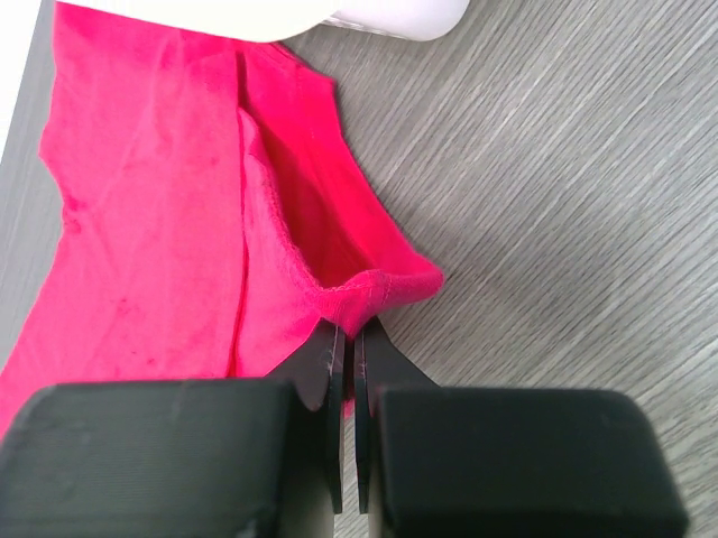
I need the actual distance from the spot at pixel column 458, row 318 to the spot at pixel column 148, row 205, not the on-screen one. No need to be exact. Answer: 24 centimeters.
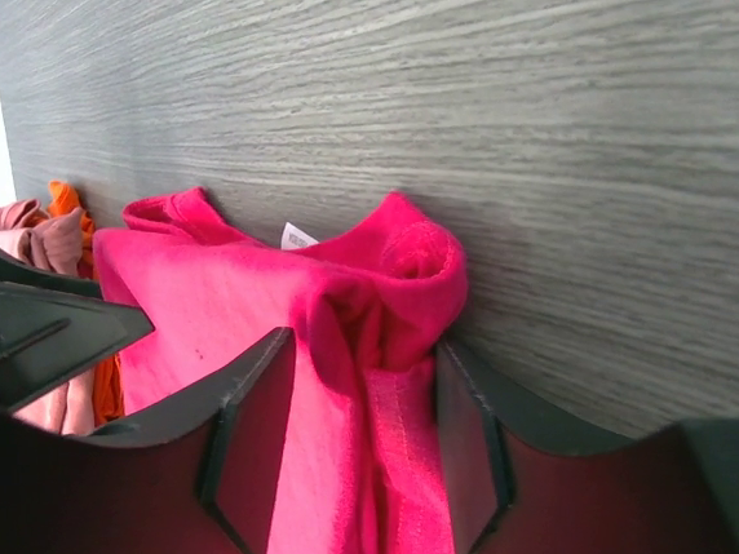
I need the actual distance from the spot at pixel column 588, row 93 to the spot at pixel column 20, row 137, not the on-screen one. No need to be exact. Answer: 60 centimeters.
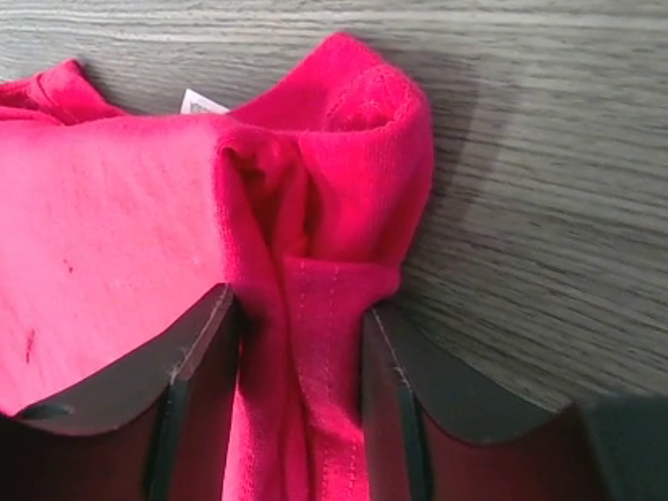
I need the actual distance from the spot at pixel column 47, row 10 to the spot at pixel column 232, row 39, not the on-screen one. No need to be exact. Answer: 12 centimeters.
